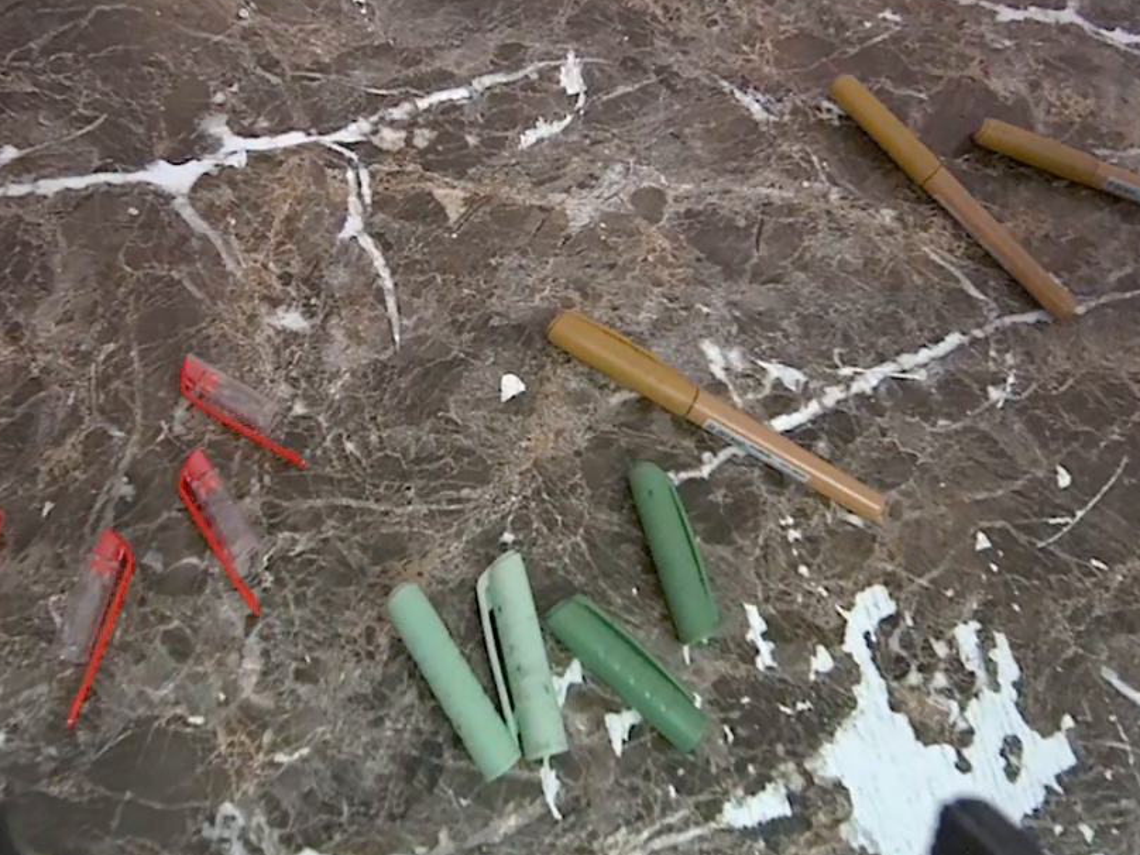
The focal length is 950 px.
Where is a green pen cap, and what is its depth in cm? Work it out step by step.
Pixel: (624, 668)
Edge pixels: (555, 607), (703, 736)
Size in the image = √((703 - 555)² + (736 - 607)²) = 196 px
Real size ≈ 5.9 cm
Distance from the camera = focal length × real size / size in the image = 950 × 5.9 / 196 = 28.6 cm
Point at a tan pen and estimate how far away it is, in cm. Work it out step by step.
Pixel: (596, 343)
Edge pixels: (552, 321), (885, 512)
Size in the image = √((885 - 552)² + (512 - 321)²) = 384 px
Real size ≈ 14.0 cm
Distance from the camera = focal length × real size / size in the image = 950 × 14.0 / 384 = 34.6 cm
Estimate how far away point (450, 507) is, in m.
0.322
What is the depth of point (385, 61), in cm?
39.5
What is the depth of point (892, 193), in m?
0.428
